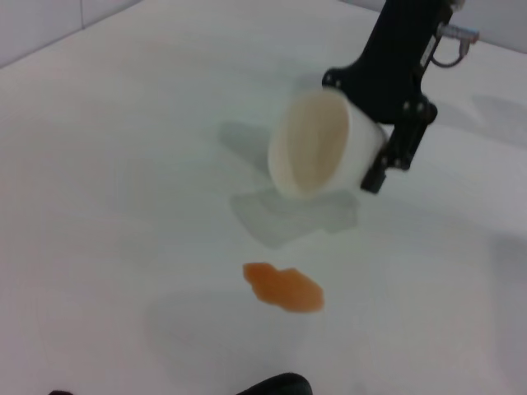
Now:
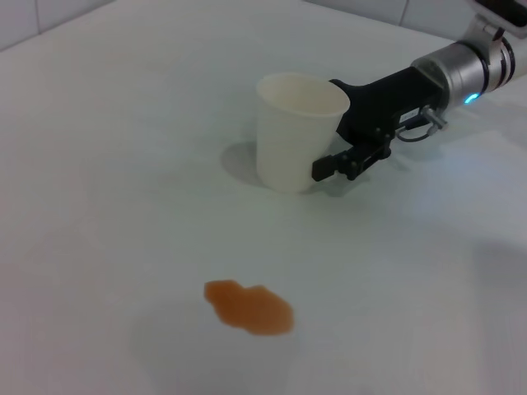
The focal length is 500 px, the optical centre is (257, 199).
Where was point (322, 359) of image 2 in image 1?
[349, 334]
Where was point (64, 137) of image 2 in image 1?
[111, 128]
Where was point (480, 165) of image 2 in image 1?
[500, 161]
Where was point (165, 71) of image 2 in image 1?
[200, 66]
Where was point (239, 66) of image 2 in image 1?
[269, 62]
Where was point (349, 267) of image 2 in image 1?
[374, 253]
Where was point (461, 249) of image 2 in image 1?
[479, 240]
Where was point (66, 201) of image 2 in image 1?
[116, 187]
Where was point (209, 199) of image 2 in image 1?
[244, 188]
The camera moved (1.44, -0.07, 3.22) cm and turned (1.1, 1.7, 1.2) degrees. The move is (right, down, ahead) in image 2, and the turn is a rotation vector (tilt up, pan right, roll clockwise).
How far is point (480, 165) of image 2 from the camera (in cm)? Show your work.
Same point in image 1: (500, 161)
Lens distortion: small
Corrected for the turn = (500, 161) rotated by (-1.1, -1.7, -1.2) degrees = (481, 166)
Shift in x = 481 - 480 = 1 px, too small to triangulate
Depth ≈ 51.8 cm
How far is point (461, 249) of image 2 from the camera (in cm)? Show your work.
Same point in image 1: (479, 240)
Lens distortion: small
Corrected for the turn = (479, 240) rotated by (-1.1, -1.7, -1.2) degrees = (463, 245)
Shift in y = 245 - 249 = -4 px, too small to triangulate
Depth ≈ 40.6 cm
